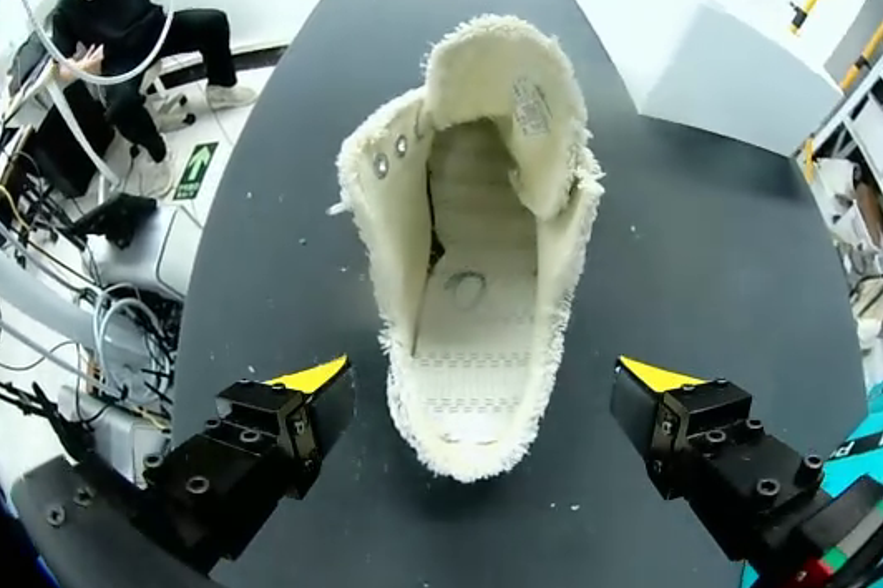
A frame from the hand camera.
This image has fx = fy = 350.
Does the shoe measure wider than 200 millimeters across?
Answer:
Nope.
